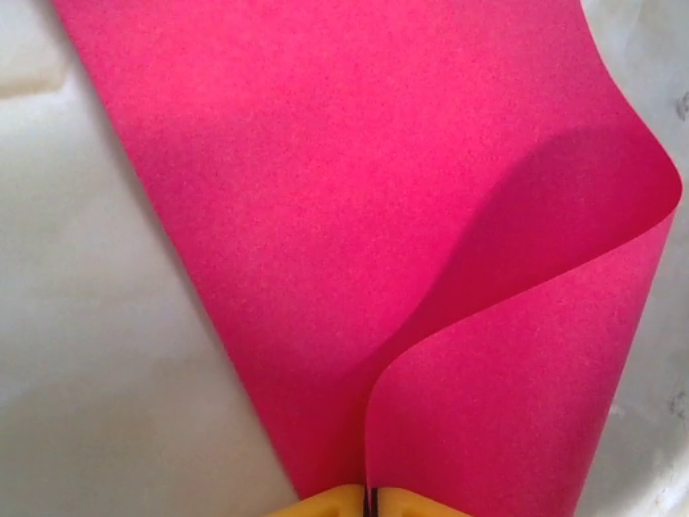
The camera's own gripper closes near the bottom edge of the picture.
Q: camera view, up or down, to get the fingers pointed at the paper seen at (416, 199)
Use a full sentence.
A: Aiming the end effector at the paper seen at (416, 199) requires, in the camera image, a move up.
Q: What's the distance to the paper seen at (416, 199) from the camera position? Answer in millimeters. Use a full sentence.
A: The distance from the camera to the paper seen at (416, 199) is 92 mm.
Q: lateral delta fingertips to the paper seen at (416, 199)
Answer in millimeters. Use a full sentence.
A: Measured left/right from the fingertips, the paper seen at (416, 199) sits 8 mm right.
